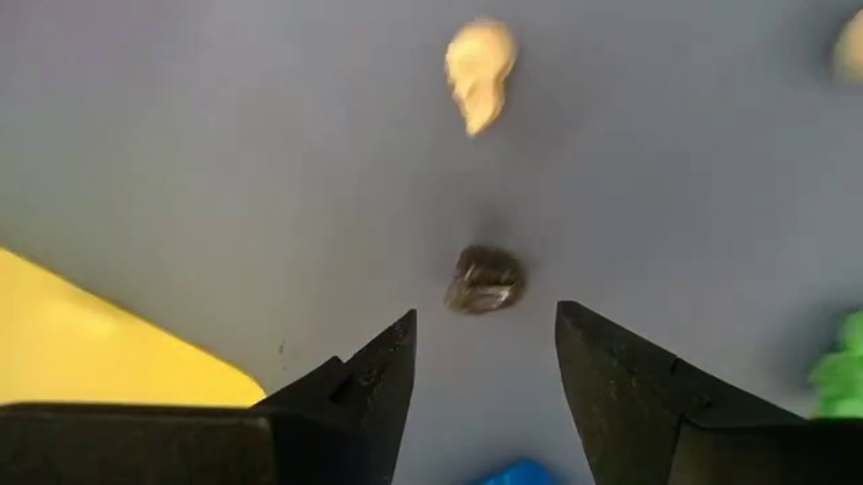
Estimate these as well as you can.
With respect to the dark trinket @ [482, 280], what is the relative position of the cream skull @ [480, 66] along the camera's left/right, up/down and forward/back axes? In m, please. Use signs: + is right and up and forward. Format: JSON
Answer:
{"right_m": -0.003, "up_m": 0.051, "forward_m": -0.024}
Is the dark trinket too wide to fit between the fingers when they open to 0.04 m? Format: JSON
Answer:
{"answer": false}
